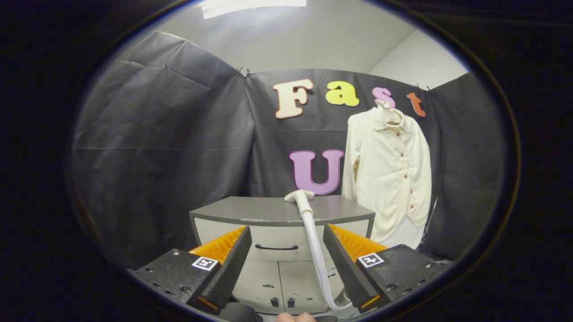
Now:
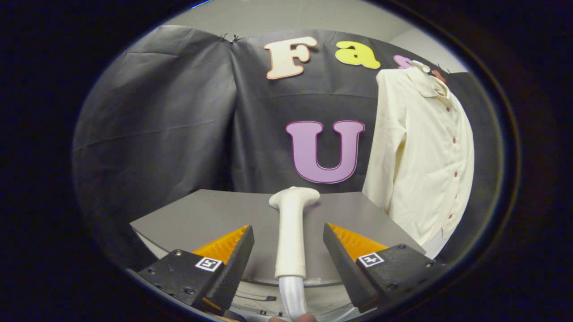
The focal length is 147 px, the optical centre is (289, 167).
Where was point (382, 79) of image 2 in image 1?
[350, 122]
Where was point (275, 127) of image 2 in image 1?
[281, 156]
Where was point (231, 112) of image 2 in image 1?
[251, 142]
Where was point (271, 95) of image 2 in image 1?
[278, 131]
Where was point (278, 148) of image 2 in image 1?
[283, 171]
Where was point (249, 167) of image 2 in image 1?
[262, 183]
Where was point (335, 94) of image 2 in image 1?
[323, 130]
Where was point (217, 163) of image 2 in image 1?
[241, 179]
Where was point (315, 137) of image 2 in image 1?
[310, 162]
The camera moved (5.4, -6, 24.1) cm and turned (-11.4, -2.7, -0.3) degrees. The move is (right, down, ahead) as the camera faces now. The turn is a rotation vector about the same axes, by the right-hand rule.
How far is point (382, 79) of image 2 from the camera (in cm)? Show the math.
In image 1: (350, 122)
Lens distortion: too large to triangulate
Depth ≈ 23.5 cm
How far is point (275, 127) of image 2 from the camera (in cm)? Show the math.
In image 1: (281, 156)
Lens distortion: too large to triangulate
Depth ≈ 61.4 cm
